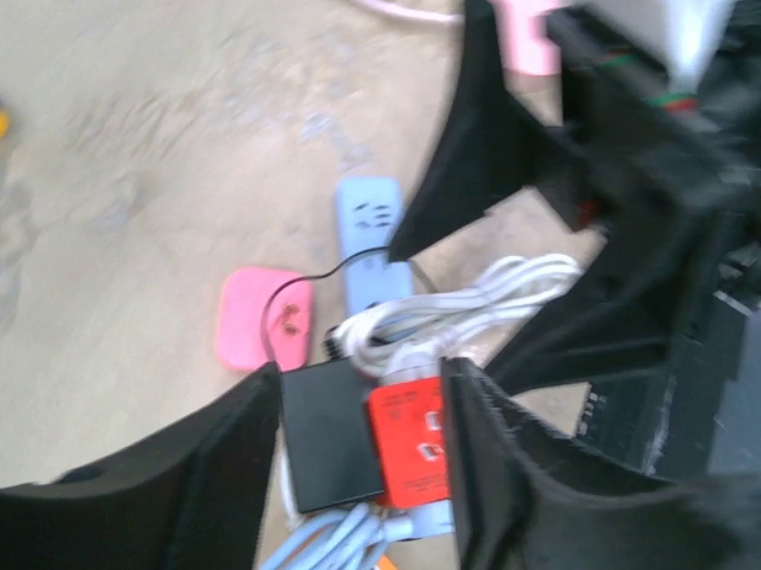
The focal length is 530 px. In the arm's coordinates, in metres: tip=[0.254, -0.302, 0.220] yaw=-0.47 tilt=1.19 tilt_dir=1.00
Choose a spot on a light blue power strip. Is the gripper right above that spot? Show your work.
Light blue power strip: pixel (368, 197)
Where the gripper would land: (309, 410)
Offset right in the image ≈ 0.038 m
Offset up in the image ≈ 0.150 m
Image right, in the arm's axes = (cos(yaw), sin(yaw)) = (cos(-0.47), sin(-0.47)) = (0.892, -0.453)
Image up, in the arm's axes = (-sin(yaw), cos(yaw)) = (0.453, 0.892)
Move = offset right * image right + offset up * image up = 0.038 * (0.892, -0.453) + 0.150 * (0.453, 0.892) = (0.102, 0.117) m
Goal = tip + move = (0.254, -0.302) + (0.102, 0.117) = (0.356, -0.185) m
Distance to move = sqrt(0.102^2 + 0.117^2) = 0.155 m
Lined up (within 0.02 m)? 0.155 >= 0.02, so no
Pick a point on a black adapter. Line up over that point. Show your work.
Black adapter: pixel (333, 456)
Where the gripper would land: (309, 410)
Offset right in the image ≈ 0.014 m
Offset up in the image ≈ -0.022 m
Image right, in the arm's axes = (cos(yaw), sin(yaw)) = (cos(-0.47), sin(-0.47)) = (0.892, -0.453)
Image up, in the arm's axes = (-sin(yaw), cos(yaw)) = (0.453, 0.892)
Move = offset right * image right + offset up * image up = 0.014 * (0.892, -0.453) + (-0.022) * (0.453, 0.892) = (0.003, -0.026) m
Goal = tip + move = (0.254, -0.302) + (0.003, -0.026) = (0.257, -0.328) m
Distance to move = sqrt(0.003^2 + (-0.026)^2) = 0.026 m
Lined up before the move (within 0.02 m)? 0.026 >= 0.02, so no
